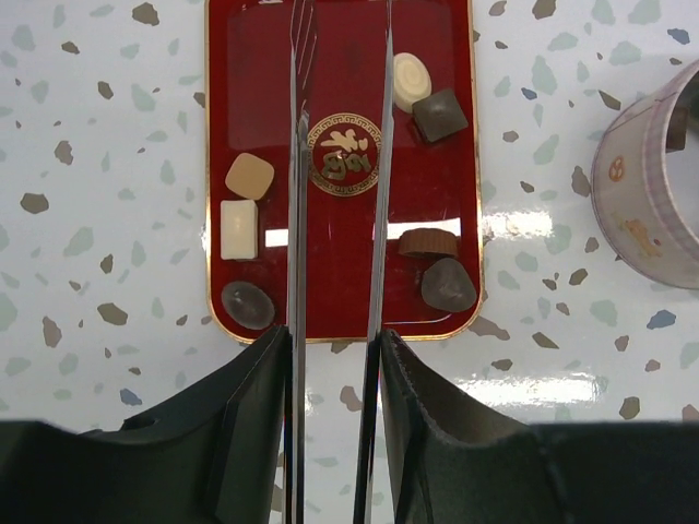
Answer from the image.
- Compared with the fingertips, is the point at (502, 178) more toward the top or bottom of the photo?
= Top.
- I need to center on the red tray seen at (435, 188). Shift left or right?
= right
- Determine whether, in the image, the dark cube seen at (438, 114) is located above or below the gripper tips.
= Above.
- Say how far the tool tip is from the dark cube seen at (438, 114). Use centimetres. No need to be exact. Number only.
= 17
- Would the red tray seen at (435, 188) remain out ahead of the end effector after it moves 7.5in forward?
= Nope.
